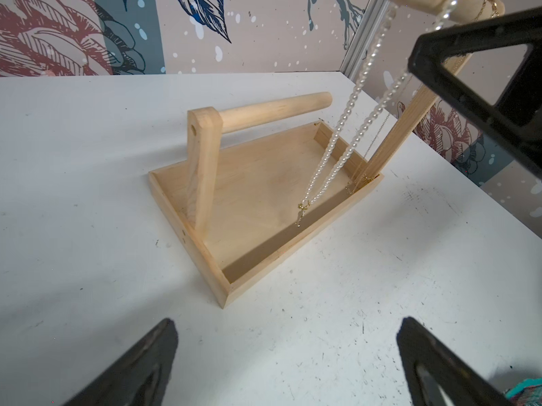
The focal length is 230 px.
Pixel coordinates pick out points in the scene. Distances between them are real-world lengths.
Pixel (467, 112) is how far from pixel (293, 219)?
=> 22.6 cm.
Please compare pixel (384, 194) and pixel (293, 219) and say which is nearer to the camera.
=> Pixel (293, 219).
Find the depth of pixel (258, 71).
=> 58.0 cm.
I'd like to know which is nearer the camera: pixel (497, 373) or pixel (397, 183).
=> Pixel (497, 373).
Who's farther from the camera here, pixel (467, 112) or pixel (75, 92)?
=> Pixel (75, 92).
